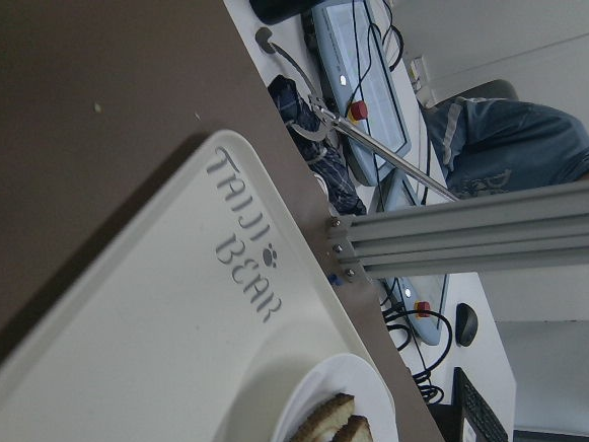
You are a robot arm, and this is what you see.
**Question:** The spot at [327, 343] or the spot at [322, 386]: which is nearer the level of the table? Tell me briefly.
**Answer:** The spot at [327, 343] is lower.

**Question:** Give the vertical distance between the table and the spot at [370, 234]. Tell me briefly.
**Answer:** Its height is 4.6 cm.

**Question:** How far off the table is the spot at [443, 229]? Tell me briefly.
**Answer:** It's 11.6 cm up.

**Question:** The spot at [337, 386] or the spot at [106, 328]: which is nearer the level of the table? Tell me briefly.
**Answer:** The spot at [106, 328] is lower.

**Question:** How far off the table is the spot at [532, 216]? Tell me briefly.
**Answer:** It's 18.9 cm up.

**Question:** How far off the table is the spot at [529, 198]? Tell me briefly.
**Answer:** Its height is 18.8 cm.

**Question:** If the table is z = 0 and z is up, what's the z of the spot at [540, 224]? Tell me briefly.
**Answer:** Its height is 19.2 cm.

